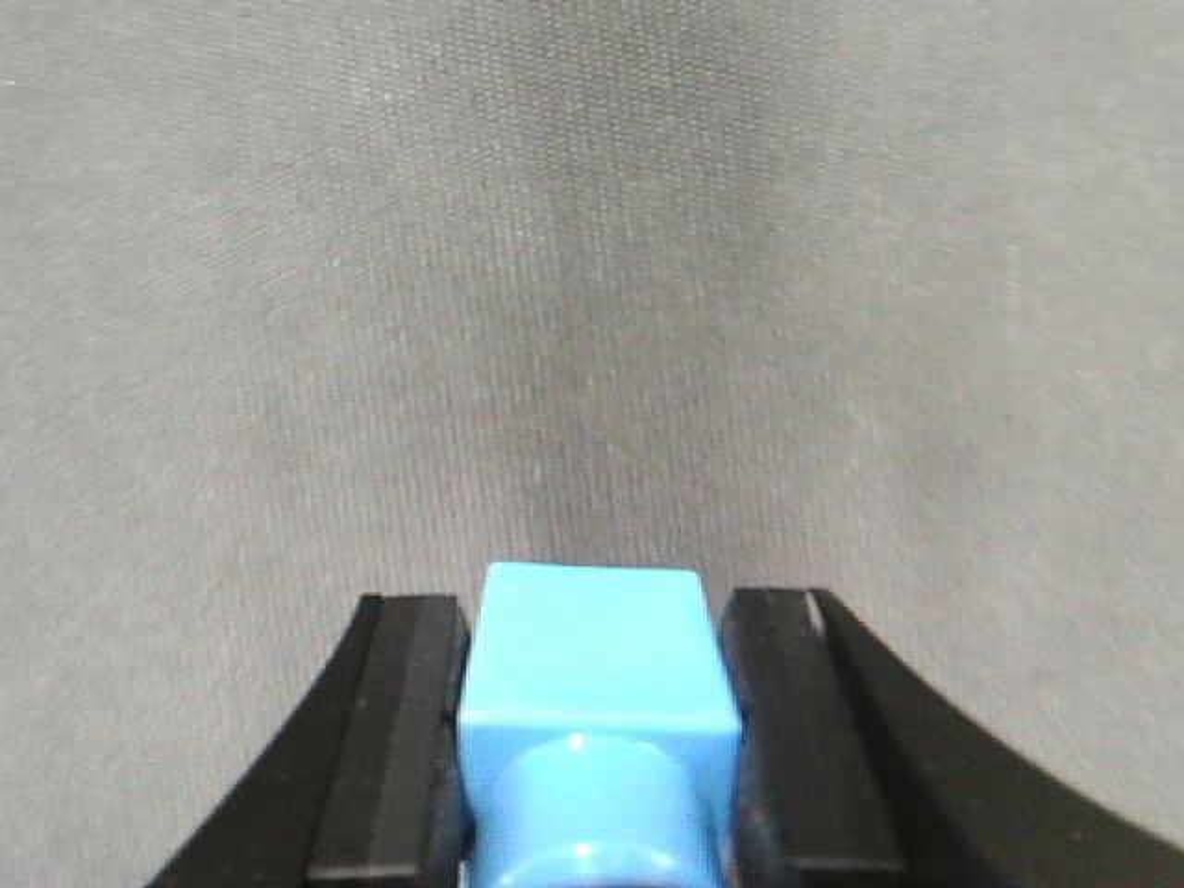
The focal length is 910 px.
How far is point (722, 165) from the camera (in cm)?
21.4
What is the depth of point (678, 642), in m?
0.10
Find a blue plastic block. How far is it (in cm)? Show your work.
Position in the image: (598, 703)
Edge pixels: (459, 725), (739, 725)
Span in pixels = 739 - 459 = 280 px
True span ≈ 2.6 cm
Distance = focal length × true span / span in pixels = 910 × 2.6 / 280 = 8.4 cm
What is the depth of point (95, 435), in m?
0.22
